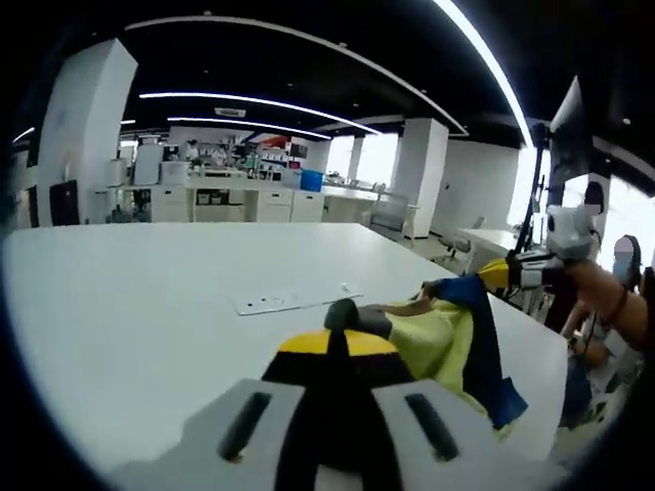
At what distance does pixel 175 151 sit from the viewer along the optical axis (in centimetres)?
400.4

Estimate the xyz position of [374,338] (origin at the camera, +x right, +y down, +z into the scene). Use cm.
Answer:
(2.1, 5.0, 10.6)

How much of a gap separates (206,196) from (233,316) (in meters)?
4.376

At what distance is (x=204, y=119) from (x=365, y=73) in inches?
165.53

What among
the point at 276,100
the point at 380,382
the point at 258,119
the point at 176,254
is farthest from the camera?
the point at 258,119

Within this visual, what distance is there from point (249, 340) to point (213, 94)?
4.720 metres

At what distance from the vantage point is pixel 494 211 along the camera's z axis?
3429 millimetres

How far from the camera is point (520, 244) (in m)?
0.662

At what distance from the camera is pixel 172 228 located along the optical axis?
26.65 inches

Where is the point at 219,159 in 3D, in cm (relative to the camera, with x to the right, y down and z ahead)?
(-292.7, -213.7, 463.6)

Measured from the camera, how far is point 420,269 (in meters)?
0.723

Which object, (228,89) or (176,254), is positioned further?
(228,89)

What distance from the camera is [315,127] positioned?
5.505m

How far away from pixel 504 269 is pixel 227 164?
5774 mm

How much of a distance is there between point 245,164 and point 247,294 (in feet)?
17.548

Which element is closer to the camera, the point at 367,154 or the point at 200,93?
the point at 200,93

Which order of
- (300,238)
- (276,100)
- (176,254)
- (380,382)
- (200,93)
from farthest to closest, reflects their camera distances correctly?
(276,100), (200,93), (300,238), (176,254), (380,382)

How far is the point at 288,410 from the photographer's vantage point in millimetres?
51

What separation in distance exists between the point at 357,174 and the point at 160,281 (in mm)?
5590

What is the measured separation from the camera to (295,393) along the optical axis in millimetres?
61

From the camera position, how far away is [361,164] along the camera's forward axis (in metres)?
5.487

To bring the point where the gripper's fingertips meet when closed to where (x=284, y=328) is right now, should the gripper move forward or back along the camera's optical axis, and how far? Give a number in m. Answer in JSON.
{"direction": "forward", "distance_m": 0.234}

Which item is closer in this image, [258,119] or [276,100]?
[276,100]

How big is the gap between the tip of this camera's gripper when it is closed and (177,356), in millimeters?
283

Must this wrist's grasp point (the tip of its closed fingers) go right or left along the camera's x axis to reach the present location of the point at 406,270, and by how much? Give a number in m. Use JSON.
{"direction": "right", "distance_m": 0.242}

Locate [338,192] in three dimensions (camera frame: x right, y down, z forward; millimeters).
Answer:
(40, -658, 2768)

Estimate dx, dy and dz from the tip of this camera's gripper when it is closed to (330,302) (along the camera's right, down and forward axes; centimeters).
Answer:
(-0.9, 7.9, 34.0)
